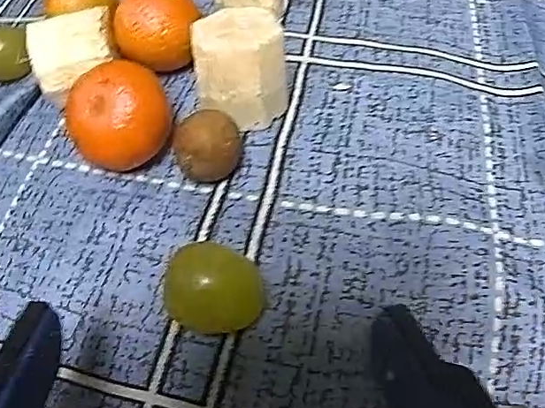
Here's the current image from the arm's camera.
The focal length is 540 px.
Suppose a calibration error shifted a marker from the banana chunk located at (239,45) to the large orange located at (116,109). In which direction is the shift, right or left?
left

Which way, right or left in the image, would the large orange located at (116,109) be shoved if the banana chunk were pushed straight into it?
left

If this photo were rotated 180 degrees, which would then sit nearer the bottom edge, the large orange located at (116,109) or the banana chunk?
the banana chunk

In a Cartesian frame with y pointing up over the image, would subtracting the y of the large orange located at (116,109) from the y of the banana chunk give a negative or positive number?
positive

